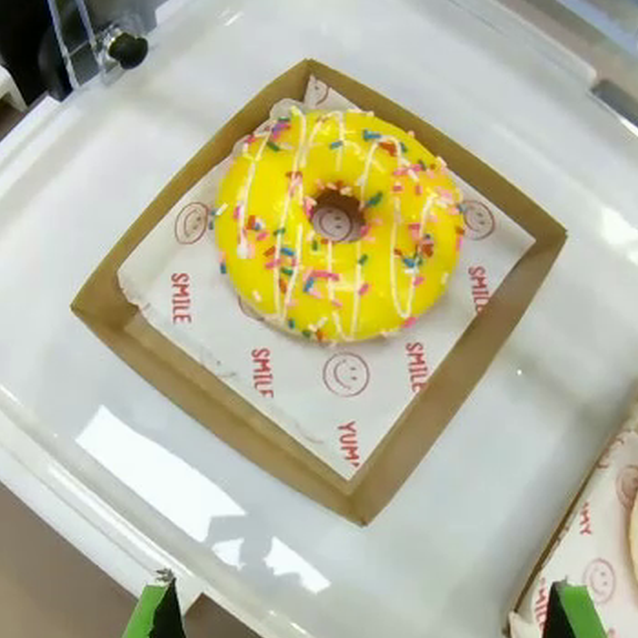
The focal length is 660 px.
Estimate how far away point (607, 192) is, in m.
0.28
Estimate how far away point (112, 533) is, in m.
0.22
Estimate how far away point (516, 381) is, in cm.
26.4
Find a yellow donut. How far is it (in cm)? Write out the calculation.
Location: (358, 287)
Edge pixels: (215, 221), (461, 229)
Size in pixels = √((461 - 215)² + (229 - 221)²) = 246 px
Actual size ≈ 9.1 cm
Depth = focal length × actual size / size in pixels = 660 × 9.1 / 246 = 24.4 cm
